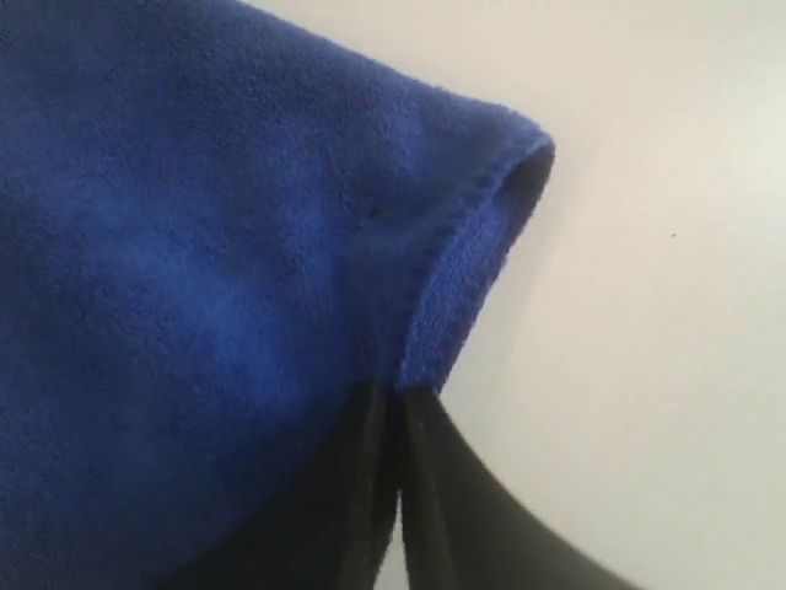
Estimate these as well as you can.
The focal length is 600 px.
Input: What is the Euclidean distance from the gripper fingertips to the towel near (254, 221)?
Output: Approximately 0.058m.
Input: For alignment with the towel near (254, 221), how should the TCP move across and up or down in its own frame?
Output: Left: 0.031m and up: 0.033m.
